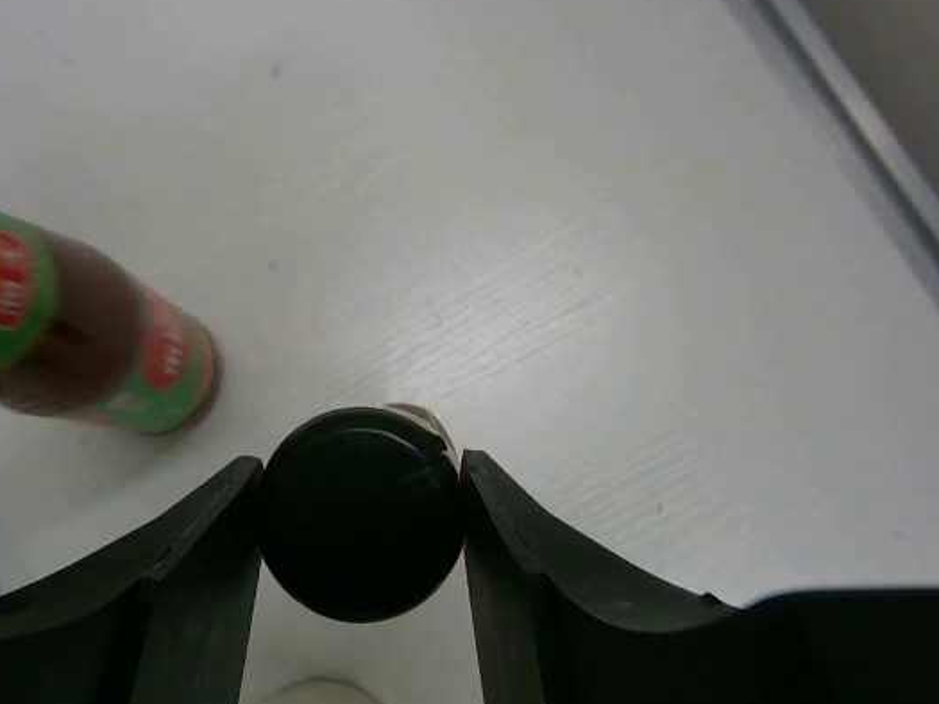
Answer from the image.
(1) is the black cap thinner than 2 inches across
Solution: yes
